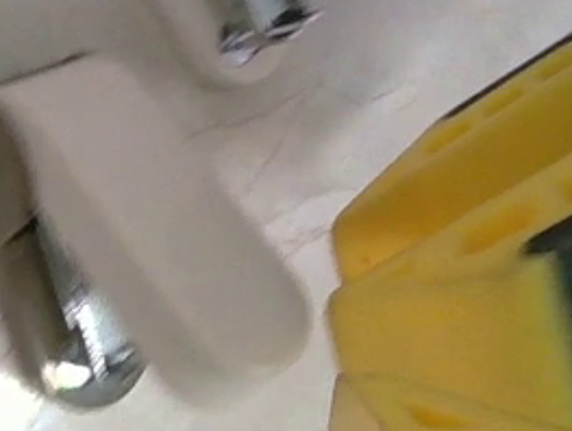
Query: Tell me if the surface at (98, 392) is beyond 15 in from the camera.
(A) No
(B) Yes
Result: (A) No
Query: Please compute the straight-line distance between the surface at (518, 257) and the surface at (40, 116).
(A) 1.5 in
(B) 2.9 in
(C) 0.7 in
Result: (B) 2.9 in
Query: whats closer to the camera the surface at (40, 116) or the surface at (518, 257)
(A) the surface at (518, 257)
(B) the surface at (40, 116)
Result: (A) the surface at (518, 257)
